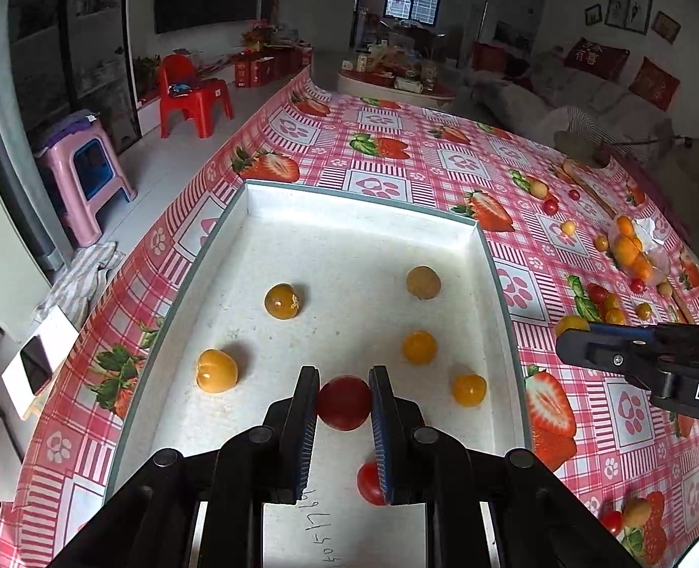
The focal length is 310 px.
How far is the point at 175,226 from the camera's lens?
20.8 cm

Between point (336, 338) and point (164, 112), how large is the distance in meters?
2.053

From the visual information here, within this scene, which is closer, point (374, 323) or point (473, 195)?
point (374, 323)

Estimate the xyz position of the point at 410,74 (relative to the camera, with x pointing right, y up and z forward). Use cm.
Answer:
(35.9, 122.6, 151.6)

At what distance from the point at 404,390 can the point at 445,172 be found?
1.030ft

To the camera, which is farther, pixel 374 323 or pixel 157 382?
pixel 374 323

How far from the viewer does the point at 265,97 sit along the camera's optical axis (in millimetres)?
2256

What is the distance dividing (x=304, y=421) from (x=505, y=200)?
1.279ft

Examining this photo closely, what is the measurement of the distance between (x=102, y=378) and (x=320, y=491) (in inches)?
5.47

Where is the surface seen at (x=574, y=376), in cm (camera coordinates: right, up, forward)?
(18.8, -7.5, 20.3)

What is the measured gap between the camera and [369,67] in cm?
156.7

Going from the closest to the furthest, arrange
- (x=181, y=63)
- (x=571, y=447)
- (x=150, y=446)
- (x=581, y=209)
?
(x=150, y=446), (x=571, y=447), (x=581, y=209), (x=181, y=63)

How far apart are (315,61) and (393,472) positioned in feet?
14.929

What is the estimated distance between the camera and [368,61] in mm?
1569

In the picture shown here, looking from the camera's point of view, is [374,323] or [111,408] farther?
[374,323]

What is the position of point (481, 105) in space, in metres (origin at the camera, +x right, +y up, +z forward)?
(1.424, 1.929, 2.773)

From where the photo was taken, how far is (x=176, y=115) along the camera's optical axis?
174.9cm

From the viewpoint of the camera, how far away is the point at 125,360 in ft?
0.499

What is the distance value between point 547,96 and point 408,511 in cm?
331.1

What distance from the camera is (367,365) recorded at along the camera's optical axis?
0.619 feet

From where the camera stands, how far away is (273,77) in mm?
2662

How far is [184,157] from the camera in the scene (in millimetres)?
1434

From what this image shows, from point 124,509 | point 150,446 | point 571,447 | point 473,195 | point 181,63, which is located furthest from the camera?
point 181,63
